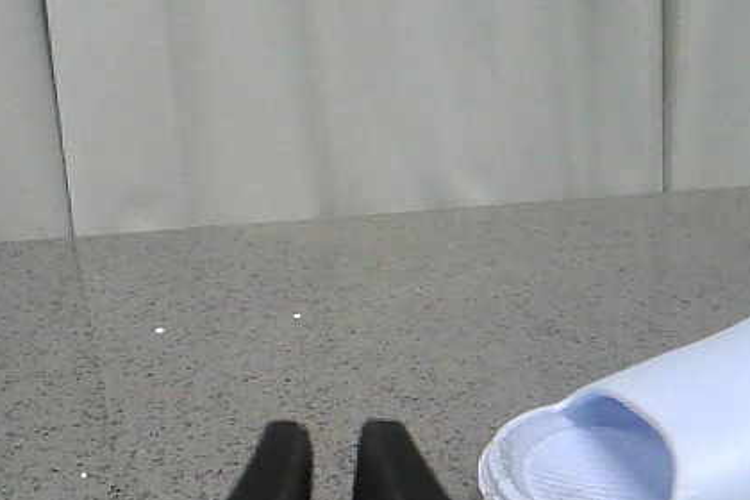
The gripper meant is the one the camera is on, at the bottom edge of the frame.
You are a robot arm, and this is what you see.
Q: Lateral shift needed to align the end effector with the slipper at (724, 475)?
A: right 0.105 meters
Q: Along the gripper's pointing direction, how far is the fingertip plane from the slipper at (724, 475)?
A: 0.099 meters
